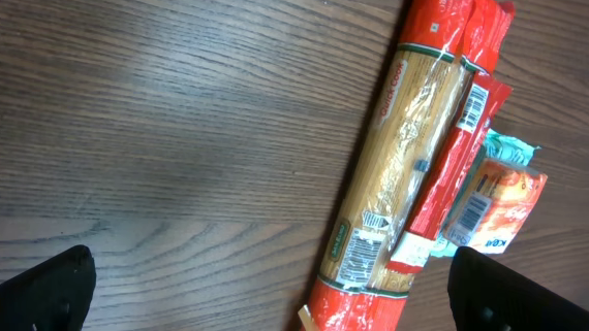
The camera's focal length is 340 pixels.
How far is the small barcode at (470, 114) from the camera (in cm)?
24.2
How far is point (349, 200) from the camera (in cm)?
24.9
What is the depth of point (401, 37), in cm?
24.2
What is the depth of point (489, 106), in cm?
24.0
